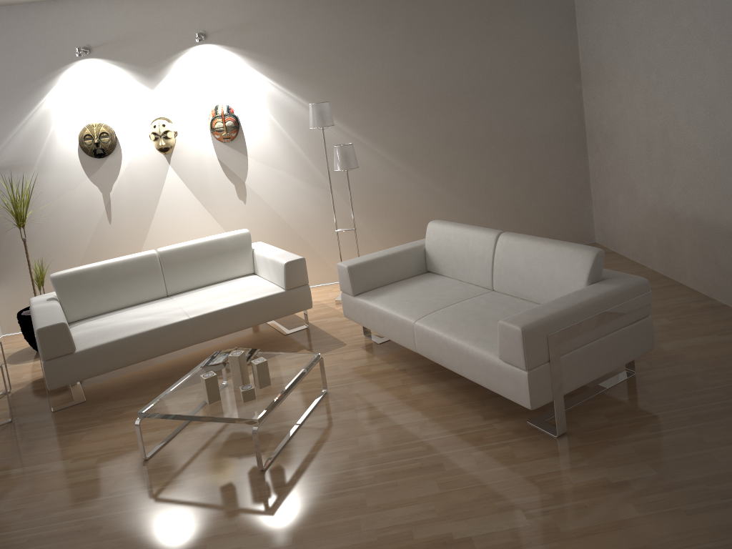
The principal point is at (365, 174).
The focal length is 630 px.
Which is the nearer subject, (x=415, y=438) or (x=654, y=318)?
(x=415, y=438)

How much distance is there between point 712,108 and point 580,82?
6.11 ft

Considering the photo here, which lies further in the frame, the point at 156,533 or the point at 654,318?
the point at 654,318

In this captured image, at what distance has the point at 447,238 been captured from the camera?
4228 millimetres

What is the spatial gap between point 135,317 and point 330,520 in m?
2.26

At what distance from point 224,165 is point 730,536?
174 inches

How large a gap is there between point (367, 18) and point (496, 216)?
2169 millimetres

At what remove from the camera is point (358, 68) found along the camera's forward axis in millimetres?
5576

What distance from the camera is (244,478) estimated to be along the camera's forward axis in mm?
2908

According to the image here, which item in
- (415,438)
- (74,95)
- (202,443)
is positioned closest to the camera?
(415,438)

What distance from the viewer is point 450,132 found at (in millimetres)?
5728

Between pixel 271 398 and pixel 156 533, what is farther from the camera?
pixel 271 398

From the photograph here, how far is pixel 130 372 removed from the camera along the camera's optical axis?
4.34 m

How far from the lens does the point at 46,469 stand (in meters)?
3.22

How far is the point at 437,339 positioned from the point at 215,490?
1.30m

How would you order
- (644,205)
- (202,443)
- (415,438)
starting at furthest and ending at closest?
(644,205) > (202,443) > (415,438)

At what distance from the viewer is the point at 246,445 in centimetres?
319

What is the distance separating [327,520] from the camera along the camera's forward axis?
2545mm

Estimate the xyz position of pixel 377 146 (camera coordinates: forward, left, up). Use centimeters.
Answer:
(567, -11, 25)

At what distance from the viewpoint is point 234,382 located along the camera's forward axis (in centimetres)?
328

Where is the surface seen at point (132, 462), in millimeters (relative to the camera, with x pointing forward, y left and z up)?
(3172, 1183, -1462)

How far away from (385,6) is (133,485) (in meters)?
4.12

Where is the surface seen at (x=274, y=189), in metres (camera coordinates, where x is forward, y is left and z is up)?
(5.62, 0.83, -0.13)
